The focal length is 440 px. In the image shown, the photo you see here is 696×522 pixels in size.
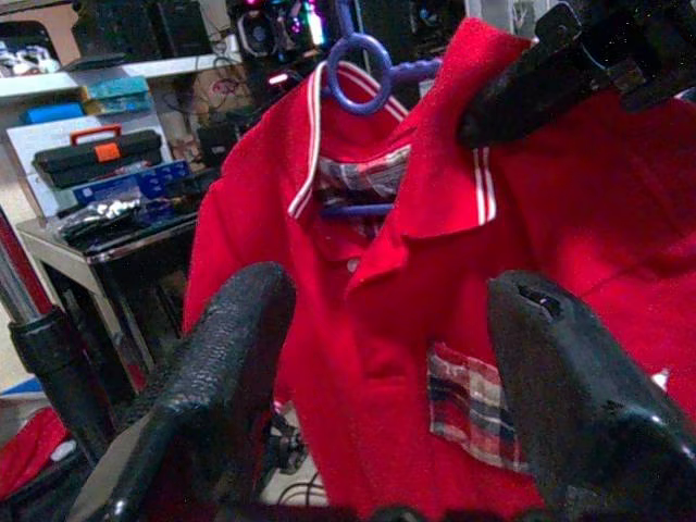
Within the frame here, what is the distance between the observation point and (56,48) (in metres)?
1.036

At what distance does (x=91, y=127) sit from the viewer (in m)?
1.060

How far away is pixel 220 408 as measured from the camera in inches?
2.37

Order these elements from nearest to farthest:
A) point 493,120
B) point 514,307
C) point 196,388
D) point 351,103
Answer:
point 196,388, point 514,307, point 493,120, point 351,103

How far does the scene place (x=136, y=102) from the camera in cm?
109.9

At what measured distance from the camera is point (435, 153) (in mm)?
202

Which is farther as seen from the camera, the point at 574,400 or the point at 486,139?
the point at 486,139

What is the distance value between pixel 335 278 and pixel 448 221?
109 millimetres

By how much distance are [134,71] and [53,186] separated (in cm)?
33.9

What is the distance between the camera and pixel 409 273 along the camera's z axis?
230mm

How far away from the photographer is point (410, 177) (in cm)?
20.9

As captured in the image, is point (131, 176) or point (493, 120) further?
point (131, 176)

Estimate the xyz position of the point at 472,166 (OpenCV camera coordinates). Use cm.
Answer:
(5.7, -4.4, 20.4)

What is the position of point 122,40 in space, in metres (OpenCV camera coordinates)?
(-0.543, -0.529, 1.055)

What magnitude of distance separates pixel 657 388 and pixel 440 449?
0.267m

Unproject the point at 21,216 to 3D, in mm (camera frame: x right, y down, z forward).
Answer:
(-831, -112, 1117)

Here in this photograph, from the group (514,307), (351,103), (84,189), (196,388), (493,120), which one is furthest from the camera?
(84,189)

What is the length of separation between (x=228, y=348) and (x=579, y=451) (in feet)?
0.175

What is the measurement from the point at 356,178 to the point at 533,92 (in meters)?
0.123

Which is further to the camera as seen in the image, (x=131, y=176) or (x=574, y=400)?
(x=131, y=176)

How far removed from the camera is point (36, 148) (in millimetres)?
997

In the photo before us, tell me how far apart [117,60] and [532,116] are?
1132 millimetres

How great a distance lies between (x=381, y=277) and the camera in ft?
0.772
